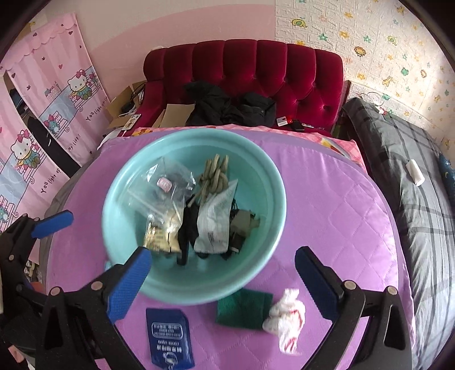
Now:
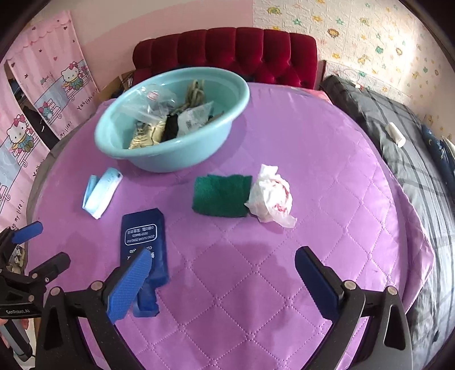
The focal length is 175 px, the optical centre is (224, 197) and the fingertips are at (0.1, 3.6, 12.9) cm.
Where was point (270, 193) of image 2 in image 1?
[286, 335]
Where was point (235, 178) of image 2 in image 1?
[256, 295]
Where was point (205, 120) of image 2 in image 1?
[228, 211]
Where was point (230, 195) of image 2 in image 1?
[250, 312]
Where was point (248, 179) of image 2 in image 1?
[268, 298]
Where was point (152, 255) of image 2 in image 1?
[180, 349]
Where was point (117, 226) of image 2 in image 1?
[142, 316]
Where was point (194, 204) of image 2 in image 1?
[218, 320]
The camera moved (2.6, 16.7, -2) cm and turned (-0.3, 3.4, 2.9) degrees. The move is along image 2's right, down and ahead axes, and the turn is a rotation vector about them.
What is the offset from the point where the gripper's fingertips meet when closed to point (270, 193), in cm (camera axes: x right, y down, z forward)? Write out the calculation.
In image 1: (286, 335)
Lens distortion: too large to triangulate
Depth by eye ≈ 17.9 cm
Right of the camera = (x - centre x) × depth / focal length = (270 - 224) × 17.9 / 175 = 4.7 cm
Down from the camera = (y - centre y) × depth / focal length = (193 - 197) × 17.9 / 175 = -0.4 cm
Offset = (right, down, depth) - fingertips = (4.7, -0.4, 17.9) - (0.1, 3.6, 12.9) = (4.6, -4.0, 5.0) cm
Between the fingers? no
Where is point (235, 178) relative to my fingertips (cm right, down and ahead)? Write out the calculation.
In image 1: (256, 295)
Lens distortion: too large to triangulate
Depth by eye ≈ 24.8 cm
Right of the camera = (x - centre x) × depth / focal length = (235 - 224) × 24.8 / 175 = 1.6 cm
Down from the camera = (y - centre y) × depth / focal length = (178 - 197) × 24.8 / 175 = -2.7 cm
Offset = (right, down, depth) - fingertips = (1.6, -2.7, 24.8) - (0.1, 3.6, 12.9) = (1.5, -6.3, 11.9) cm
Between the fingers? no
